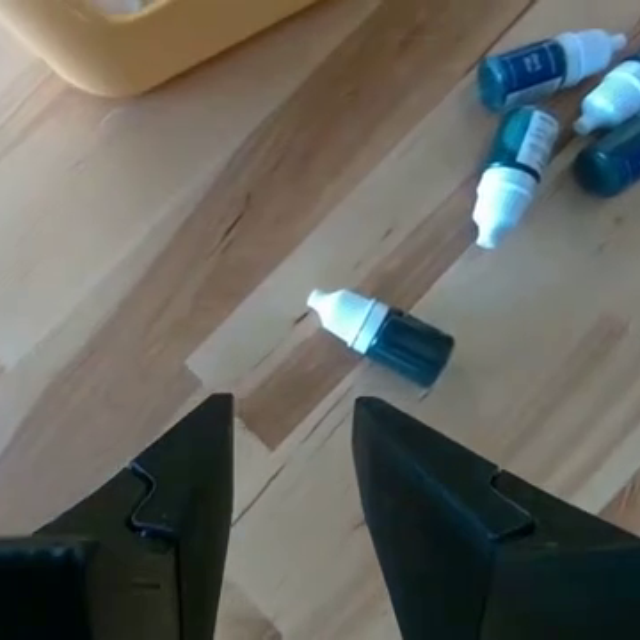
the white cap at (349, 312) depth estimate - 18.9 cm
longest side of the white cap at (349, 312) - 2.6 cm
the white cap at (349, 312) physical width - 1.5 cm
